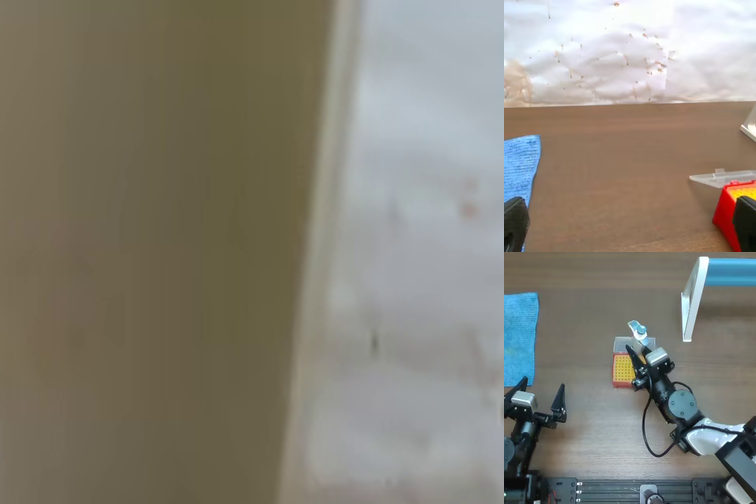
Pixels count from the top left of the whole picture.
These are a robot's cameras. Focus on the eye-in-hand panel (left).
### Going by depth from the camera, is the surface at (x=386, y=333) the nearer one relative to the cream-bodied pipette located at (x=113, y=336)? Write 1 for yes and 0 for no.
0

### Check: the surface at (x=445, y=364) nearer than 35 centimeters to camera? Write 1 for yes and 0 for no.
0

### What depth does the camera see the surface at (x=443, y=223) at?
52.9 centimeters

